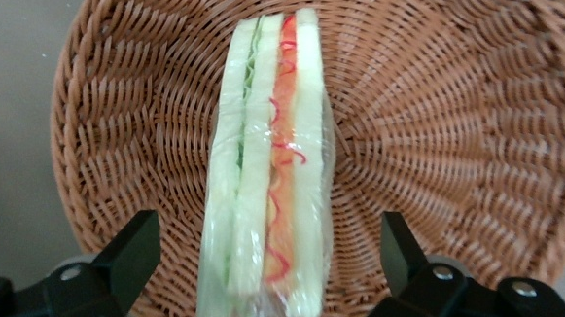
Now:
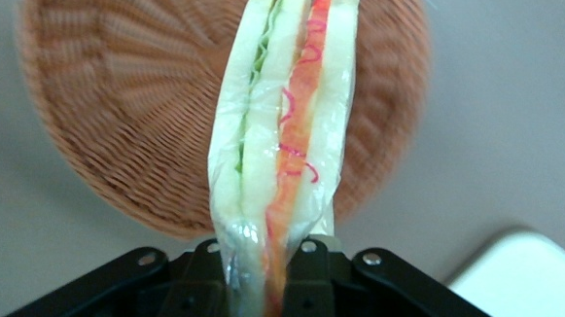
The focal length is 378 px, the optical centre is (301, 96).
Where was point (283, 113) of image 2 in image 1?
moved
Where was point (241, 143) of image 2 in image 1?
moved
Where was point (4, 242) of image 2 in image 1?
out of view
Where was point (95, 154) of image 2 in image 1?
hidden
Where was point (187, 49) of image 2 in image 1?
hidden
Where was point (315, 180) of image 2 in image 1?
moved
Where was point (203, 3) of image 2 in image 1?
hidden
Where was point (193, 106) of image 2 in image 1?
hidden
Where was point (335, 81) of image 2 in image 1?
moved
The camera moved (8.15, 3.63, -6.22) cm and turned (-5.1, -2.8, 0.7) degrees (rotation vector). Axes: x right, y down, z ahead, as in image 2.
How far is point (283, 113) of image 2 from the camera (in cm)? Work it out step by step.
Match in image 1: it moved, so can't triangulate
Estimated depth ~ 13.2 cm
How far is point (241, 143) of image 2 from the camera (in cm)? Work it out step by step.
Match in image 1: it moved, so can't triangulate
Estimated depth ~ 12.8 cm
